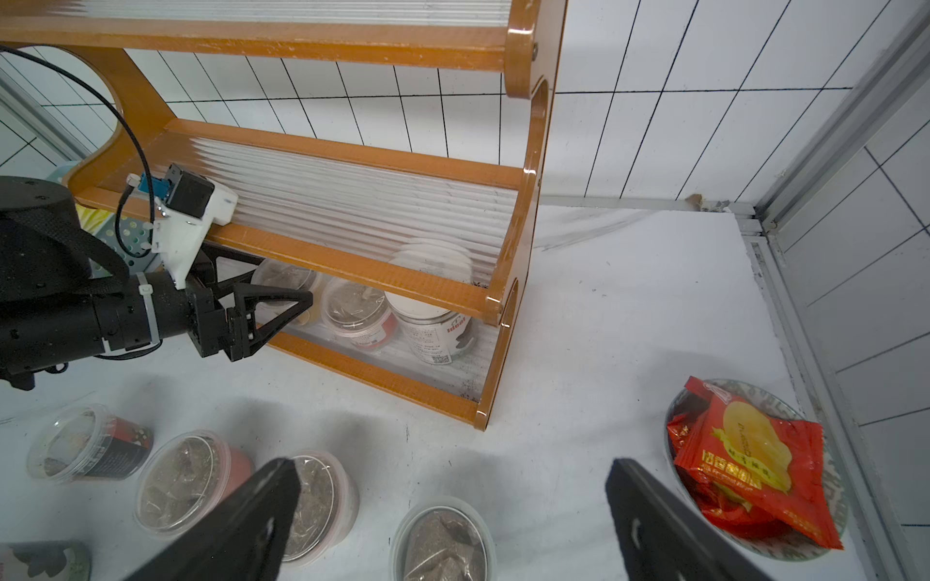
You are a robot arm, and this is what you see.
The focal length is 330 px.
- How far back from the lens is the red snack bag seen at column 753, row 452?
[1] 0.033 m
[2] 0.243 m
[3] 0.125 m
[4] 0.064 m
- [2] 0.243 m
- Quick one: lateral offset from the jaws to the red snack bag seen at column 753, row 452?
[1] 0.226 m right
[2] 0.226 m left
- [1] 0.226 m right
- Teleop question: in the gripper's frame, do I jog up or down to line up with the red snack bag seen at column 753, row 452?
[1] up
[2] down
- [2] down
